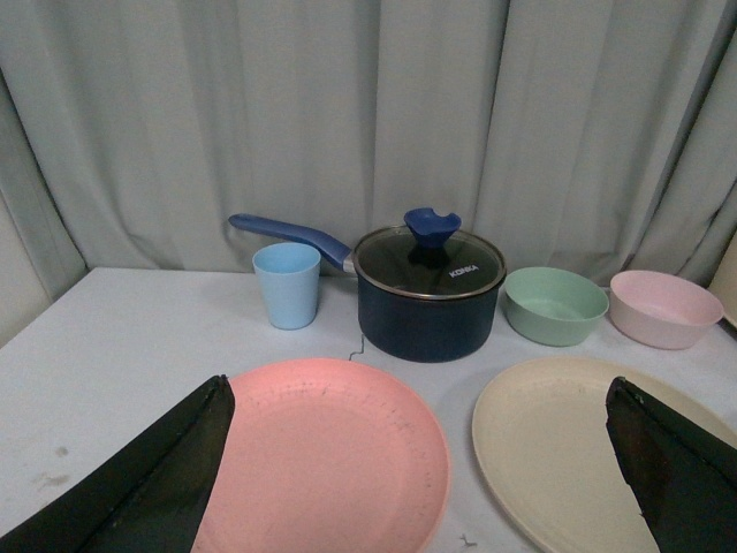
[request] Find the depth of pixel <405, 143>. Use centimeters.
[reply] about 52.1cm
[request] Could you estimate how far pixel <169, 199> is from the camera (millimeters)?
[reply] about 570mm
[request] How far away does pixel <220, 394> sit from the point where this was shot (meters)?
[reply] about 0.094m
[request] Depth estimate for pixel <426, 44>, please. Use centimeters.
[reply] about 46.1cm
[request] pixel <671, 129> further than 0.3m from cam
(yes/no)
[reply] yes
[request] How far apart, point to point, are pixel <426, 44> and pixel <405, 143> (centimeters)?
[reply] about 10.3cm
